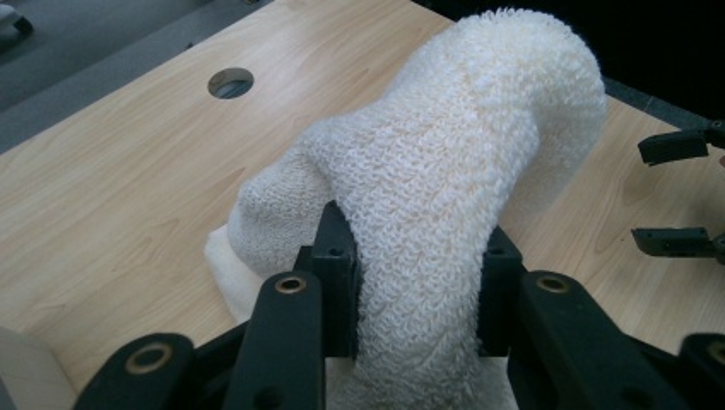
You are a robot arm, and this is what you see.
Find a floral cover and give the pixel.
Can't see any floral cover
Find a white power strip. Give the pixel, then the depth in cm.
No white power strip in this image
